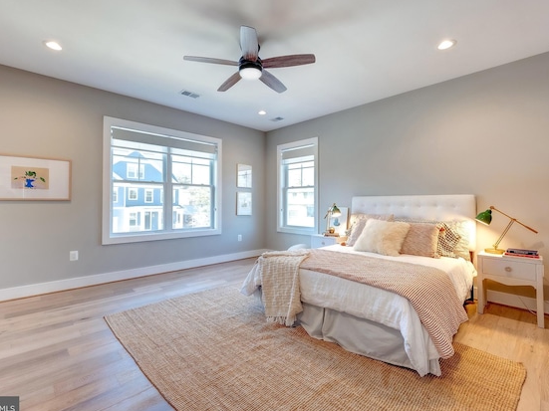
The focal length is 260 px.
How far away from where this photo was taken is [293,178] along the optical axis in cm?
542

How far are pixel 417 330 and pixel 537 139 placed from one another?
102 inches

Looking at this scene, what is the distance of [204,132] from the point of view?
4818 millimetres

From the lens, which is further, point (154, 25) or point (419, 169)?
point (419, 169)

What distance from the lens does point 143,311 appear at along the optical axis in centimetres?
275

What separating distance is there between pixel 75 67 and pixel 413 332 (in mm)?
4266

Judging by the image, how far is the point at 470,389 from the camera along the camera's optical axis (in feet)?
5.39

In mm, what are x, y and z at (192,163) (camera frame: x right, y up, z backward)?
(-1493, 762, -4764)

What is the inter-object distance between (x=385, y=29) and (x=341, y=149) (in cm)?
222

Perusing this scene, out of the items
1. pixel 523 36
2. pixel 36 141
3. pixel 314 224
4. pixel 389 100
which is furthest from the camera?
pixel 314 224

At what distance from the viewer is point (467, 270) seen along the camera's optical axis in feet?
9.05

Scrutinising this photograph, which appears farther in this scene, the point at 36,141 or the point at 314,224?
the point at 314,224

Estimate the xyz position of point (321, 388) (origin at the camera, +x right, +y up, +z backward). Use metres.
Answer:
(0.29, -1.14, -1.64)

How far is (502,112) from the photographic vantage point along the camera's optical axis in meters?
3.01

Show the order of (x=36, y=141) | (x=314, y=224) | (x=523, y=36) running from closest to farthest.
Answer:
(x=523, y=36) → (x=36, y=141) → (x=314, y=224)

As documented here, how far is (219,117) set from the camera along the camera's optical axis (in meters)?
4.91

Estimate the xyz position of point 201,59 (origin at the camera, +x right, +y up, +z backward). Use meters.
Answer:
(-0.65, 1.29, -2.32)

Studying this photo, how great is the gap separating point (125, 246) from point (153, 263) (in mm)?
526

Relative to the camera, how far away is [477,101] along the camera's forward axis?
10.4 feet

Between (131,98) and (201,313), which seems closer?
(201,313)

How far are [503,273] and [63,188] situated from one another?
513 centimetres

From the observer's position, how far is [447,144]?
339 centimetres

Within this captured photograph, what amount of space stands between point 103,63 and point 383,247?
148 inches
